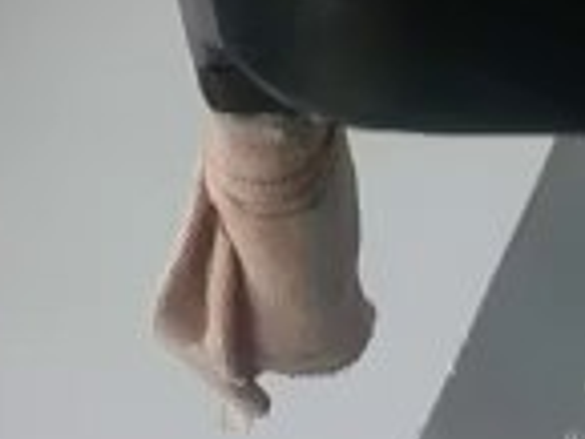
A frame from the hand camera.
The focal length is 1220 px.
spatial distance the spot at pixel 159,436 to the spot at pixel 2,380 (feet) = 0.6
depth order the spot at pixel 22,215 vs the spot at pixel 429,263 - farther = spot at pixel 22,215
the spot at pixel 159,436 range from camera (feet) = 3.9
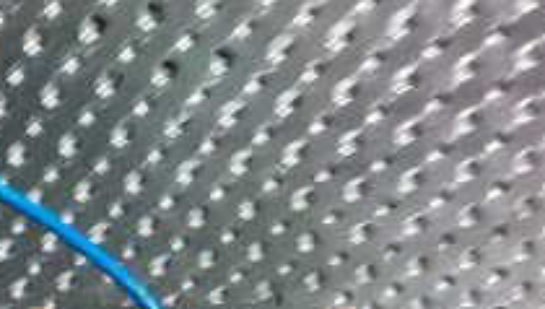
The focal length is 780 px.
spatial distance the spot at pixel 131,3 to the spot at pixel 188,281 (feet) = 0.4
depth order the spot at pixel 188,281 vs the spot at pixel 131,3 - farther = spot at pixel 188,281
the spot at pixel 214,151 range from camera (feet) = 0.9
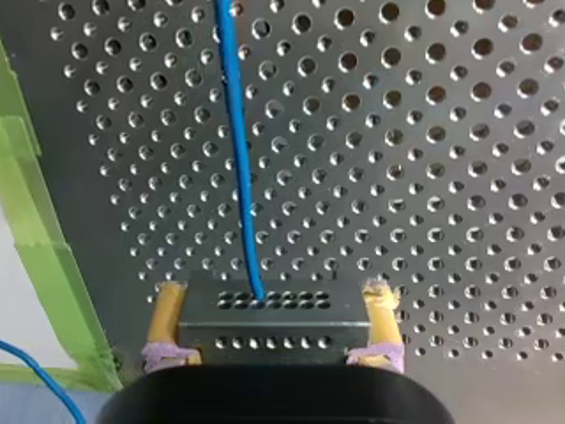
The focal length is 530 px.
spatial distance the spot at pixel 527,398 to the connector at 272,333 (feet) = 1.0
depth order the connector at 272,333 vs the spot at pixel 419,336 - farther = spot at pixel 419,336
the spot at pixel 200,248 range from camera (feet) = 1.1
